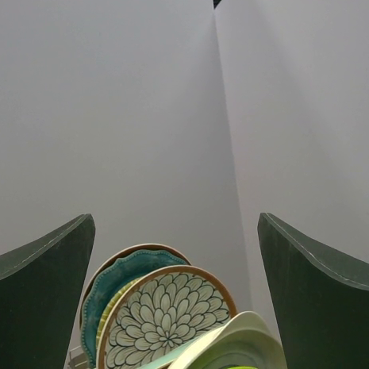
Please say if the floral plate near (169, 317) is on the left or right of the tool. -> left
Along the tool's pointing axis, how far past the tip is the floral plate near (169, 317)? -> 50 mm
